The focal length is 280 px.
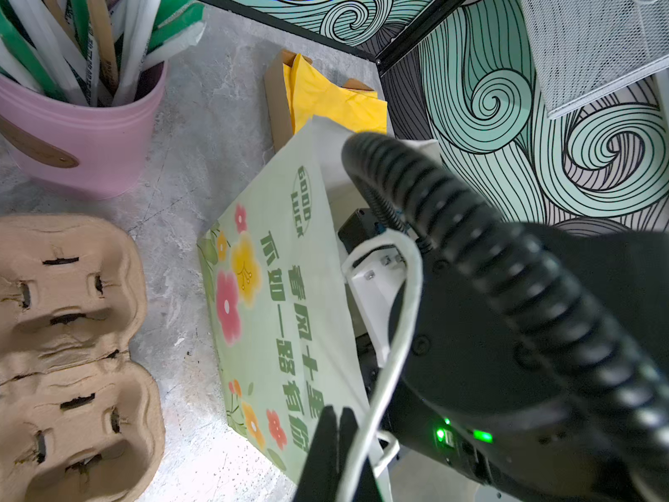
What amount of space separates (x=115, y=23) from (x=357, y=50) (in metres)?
0.592

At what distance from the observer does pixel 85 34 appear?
0.635 ft

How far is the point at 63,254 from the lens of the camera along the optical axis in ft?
0.772

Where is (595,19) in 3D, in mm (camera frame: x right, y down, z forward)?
(358, -297, 396)

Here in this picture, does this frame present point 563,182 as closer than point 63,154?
No

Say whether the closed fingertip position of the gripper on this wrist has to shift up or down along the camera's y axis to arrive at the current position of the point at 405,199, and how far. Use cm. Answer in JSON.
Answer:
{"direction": "up", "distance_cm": 6.3}

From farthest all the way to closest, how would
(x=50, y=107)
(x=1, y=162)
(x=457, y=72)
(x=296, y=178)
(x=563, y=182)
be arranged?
(x=457, y=72)
(x=563, y=182)
(x=1, y=162)
(x=50, y=107)
(x=296, y=178)

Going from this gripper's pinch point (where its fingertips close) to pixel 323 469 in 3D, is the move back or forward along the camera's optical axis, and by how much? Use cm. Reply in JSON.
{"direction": "back", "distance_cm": 2.8}

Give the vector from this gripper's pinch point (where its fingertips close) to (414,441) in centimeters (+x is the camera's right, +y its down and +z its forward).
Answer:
(4.7, 4.8, 6.5)

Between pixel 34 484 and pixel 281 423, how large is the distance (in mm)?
193

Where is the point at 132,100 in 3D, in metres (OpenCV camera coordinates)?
(-0.160, -0.111, 0.225)

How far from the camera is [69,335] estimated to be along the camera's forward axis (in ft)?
0.715

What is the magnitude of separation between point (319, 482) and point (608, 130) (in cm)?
65.5

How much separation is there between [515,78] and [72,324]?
74.2 centimetres

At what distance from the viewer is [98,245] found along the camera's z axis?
0.793 ft

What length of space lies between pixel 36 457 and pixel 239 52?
1.615ft

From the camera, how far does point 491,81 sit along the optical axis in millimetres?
575

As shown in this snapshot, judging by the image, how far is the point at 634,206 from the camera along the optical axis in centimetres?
46.6

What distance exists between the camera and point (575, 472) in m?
0.077

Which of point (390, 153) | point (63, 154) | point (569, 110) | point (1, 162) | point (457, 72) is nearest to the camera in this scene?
point (390, 153)

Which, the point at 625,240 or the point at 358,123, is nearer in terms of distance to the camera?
the point at 625,240

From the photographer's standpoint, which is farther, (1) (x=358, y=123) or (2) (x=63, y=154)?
(1) (x=358, y=123)

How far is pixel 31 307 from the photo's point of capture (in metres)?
0.223

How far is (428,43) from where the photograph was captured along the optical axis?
0.645 meters

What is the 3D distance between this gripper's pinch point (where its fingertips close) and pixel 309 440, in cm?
9.4

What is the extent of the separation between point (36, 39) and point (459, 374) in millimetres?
256

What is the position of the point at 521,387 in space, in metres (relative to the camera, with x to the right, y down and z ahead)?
(0.042, 0.028, 0.062)
